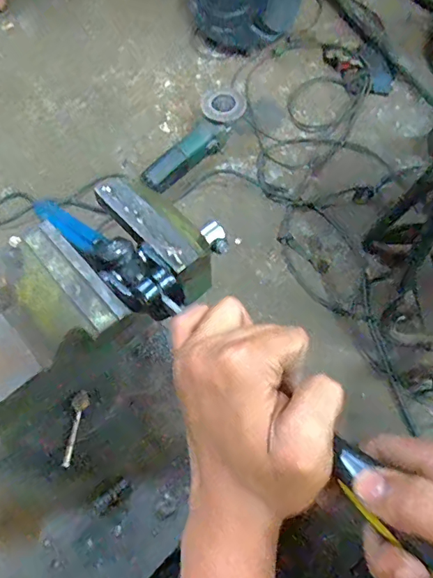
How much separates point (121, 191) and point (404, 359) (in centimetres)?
64.2

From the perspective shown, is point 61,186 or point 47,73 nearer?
point 61,186

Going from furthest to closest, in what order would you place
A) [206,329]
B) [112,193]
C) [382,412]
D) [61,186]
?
[61,186]
[382,412]
[112,193]
[206,329]

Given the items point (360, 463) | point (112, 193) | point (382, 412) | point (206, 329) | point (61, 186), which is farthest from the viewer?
point (61, 186)

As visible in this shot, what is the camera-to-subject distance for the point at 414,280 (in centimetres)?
82.0

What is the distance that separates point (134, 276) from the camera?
1.044 feet

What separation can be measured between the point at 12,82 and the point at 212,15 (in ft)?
1.701

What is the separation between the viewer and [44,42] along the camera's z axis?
118.2 cm

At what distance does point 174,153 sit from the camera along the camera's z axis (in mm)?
949

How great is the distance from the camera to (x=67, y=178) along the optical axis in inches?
38.43

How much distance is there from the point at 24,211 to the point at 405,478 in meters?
0.934

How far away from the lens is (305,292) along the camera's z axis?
2.884 ft

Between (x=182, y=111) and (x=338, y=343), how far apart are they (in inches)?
25.77

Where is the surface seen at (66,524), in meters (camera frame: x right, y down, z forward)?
(-0.127, 0.200, 0.378)

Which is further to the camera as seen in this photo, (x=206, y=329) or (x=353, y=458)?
(x=206, y=329)

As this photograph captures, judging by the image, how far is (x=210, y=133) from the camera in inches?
37.56

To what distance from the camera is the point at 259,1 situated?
1.019 metres

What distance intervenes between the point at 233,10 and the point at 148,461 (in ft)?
3.419

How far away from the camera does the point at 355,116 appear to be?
106.6 cm

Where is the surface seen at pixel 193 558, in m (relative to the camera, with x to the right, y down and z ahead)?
(-0.012, 0.138, 0.228)

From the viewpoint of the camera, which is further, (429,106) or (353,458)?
(429,106)

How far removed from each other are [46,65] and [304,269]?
86.6cm

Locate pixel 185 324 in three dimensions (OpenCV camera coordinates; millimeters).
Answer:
(-19, 21, 270)
